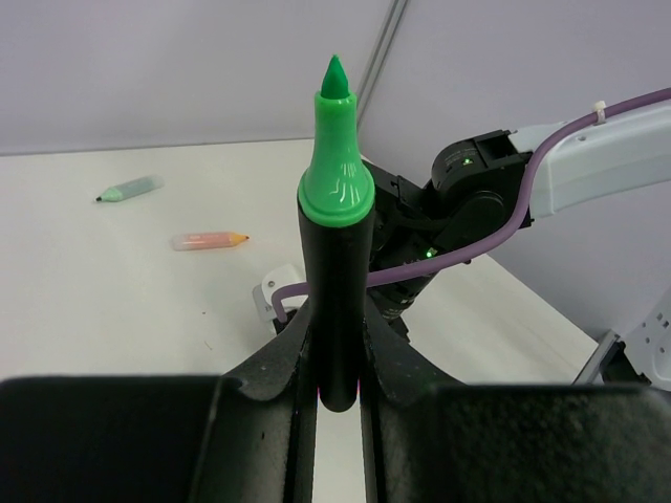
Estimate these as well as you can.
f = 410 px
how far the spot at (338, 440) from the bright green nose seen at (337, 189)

38.7 centimetres

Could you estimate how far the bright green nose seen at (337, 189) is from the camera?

7.9 centimetres

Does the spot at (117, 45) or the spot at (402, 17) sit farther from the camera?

The spot at (402, 17)

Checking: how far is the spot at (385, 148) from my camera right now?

100.5 centimetres

